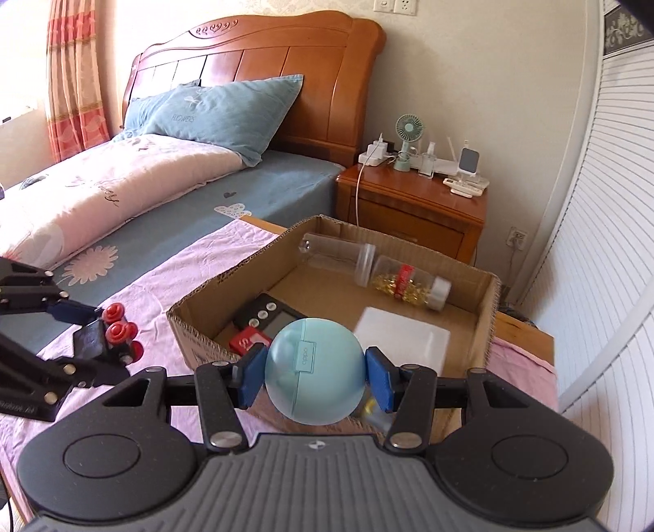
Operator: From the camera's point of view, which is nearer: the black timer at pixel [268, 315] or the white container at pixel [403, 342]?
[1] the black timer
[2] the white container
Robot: 2
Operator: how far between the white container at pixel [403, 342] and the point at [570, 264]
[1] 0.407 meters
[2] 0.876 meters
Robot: 2
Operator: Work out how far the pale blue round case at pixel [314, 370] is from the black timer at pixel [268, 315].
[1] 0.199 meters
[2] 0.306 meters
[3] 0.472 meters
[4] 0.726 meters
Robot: 1
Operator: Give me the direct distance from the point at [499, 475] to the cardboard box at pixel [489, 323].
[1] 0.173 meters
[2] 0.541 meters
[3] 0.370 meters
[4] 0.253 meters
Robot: 4
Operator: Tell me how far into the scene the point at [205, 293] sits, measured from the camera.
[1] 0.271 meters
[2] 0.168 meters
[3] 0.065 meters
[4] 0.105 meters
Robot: 1
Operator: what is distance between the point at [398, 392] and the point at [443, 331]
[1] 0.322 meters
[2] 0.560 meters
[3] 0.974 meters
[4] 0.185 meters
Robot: 4
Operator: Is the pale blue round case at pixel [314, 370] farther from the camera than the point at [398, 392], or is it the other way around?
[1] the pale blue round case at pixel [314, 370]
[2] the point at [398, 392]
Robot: 1
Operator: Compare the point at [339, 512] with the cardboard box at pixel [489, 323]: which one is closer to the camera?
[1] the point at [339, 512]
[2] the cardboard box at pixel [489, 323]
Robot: 1
